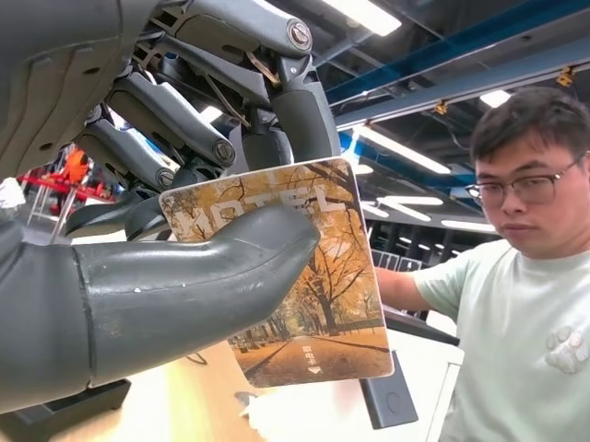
- From the camera's point of view, is the spot at pixel (309, 397) more than 300 millimetres away? Yes or no?
- Yes.
- Check the photo: how much farther is the spot at pixel (589, 408) than the spot at pixel (318, 406)? Answer in mm.
- 89 millimetres.
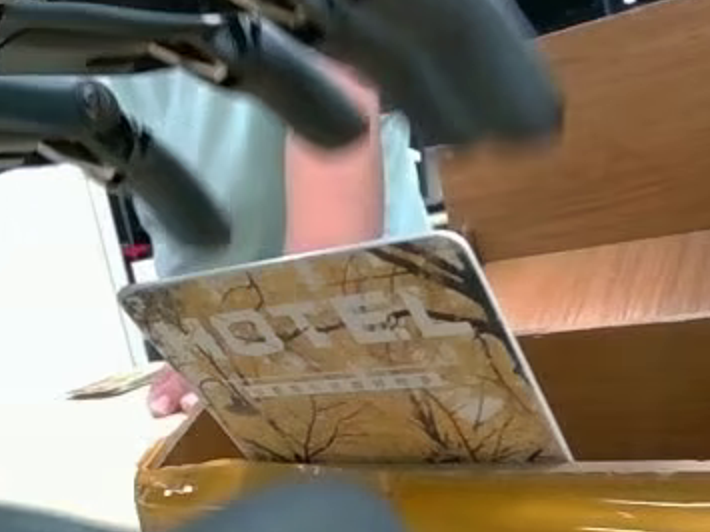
- From the camera's point of view, is the spot at pixel (451, 509) more than 200 millimetres away? Yes or no?
- No.
- Check the photo: how much farther is the spot at pixel (685, 167) than the spot at pixel (601, 523)? Answer in mm.
- 121 millimetres.
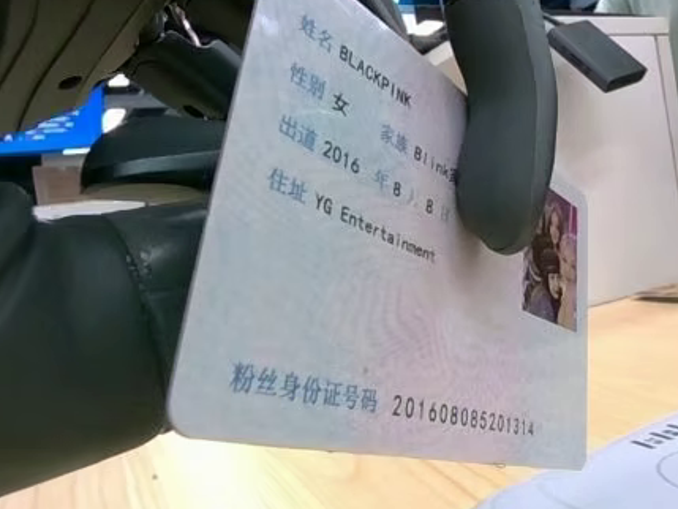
- From the camera's point of view, is the spot at pixel (606, 229) more than 270 millimetres away? Yes or no?
- Yes.
